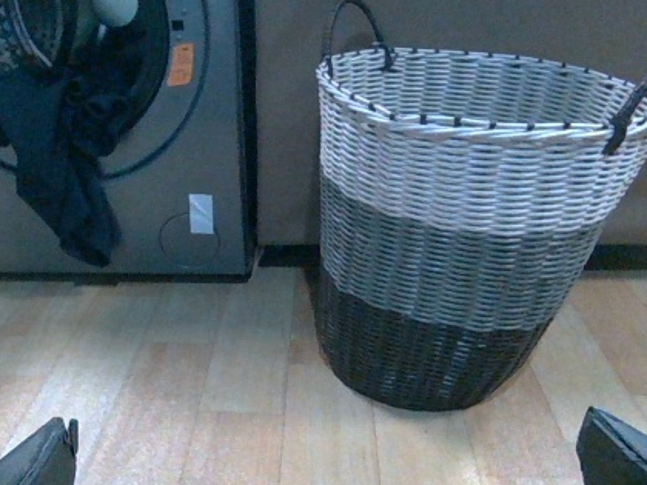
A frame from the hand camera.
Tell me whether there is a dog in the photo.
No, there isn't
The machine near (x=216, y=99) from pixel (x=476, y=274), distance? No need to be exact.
19 in.
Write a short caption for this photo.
Laundry day on a wooden floor
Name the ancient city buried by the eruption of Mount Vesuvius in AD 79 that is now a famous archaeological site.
Pompeii
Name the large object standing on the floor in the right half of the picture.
A woven basket
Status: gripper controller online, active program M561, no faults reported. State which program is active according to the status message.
The active program is M561.
